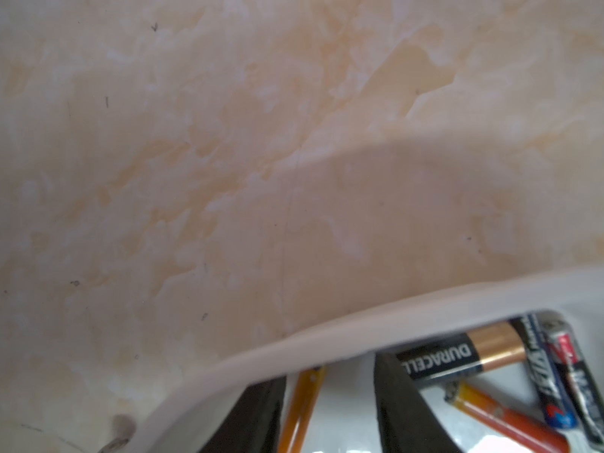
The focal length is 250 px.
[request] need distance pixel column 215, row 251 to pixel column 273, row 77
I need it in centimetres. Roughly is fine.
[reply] 9 cm
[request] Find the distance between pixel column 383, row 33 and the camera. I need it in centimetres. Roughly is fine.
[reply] 12 cm
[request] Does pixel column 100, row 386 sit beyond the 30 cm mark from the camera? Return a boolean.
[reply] false
